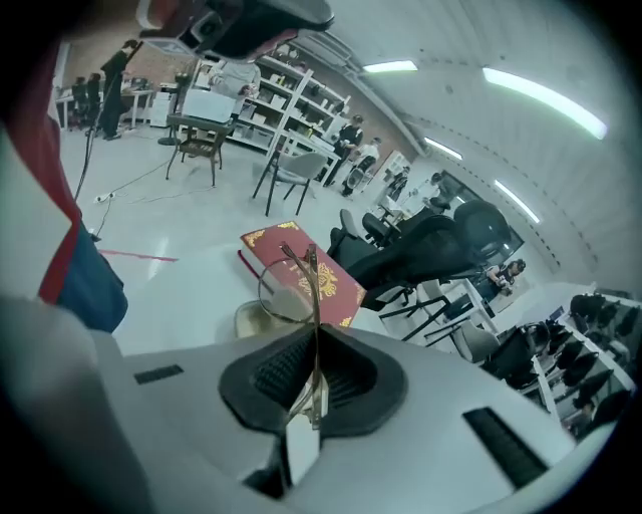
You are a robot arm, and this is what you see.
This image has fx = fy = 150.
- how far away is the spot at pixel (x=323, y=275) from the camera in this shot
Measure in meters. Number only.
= 0.34
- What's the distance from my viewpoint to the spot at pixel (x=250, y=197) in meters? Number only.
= 1.65
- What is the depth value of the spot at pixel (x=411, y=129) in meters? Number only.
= 3.48
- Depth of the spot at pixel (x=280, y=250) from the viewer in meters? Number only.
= 0.32
